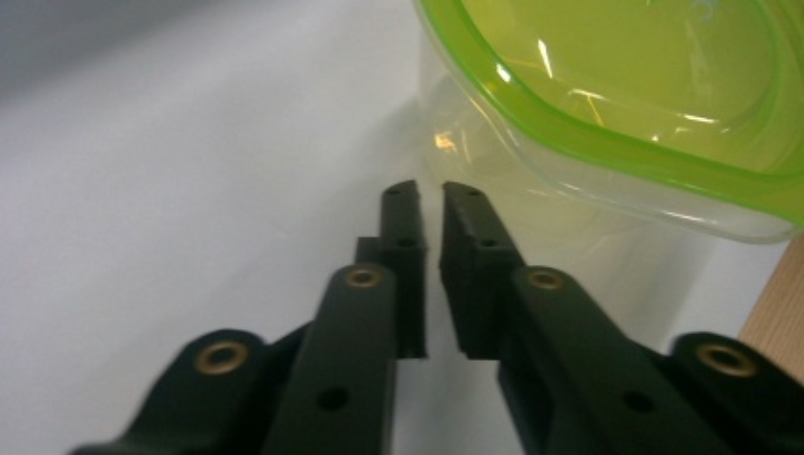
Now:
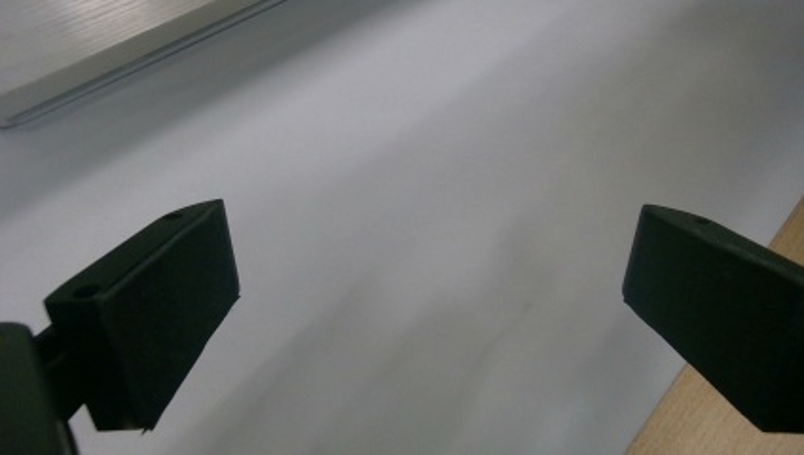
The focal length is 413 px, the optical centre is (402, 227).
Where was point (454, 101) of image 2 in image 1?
[360, 137]
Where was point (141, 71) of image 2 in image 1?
out of view
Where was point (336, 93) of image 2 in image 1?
[188, 113]
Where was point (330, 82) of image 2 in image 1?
[181, 92]
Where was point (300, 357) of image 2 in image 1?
out of view
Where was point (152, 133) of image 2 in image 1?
out of view
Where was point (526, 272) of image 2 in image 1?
[432, 418]
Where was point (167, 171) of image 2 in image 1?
out of view
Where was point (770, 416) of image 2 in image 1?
on the gripper
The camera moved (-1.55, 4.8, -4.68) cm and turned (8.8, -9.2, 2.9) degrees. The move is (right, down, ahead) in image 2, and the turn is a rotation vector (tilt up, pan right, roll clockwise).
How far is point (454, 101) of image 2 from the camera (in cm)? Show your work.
Match in image 1: (360, 137)
Lens distortion: small
With the camera's turn undone = (360, 137) rotated by (-8.8, 9.2, -2.9) degrees = (424, 203)
Disparity in y = 203 - 101 = 102 px
Pixels from centre = 203 - 227 = -24 px
Depth = (focal length · move down - pixels from centre · move ahead) / disparity = (413 · 4.8 - (-24) · (-4.68)) / 102 = (1982.4 - 112.32) / 102 = 1870.08 / 102 = 18.3 cm
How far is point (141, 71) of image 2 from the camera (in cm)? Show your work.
Match in image 1: out of view, so can't triangulate
Estimated depth ≈ 18.7 cm
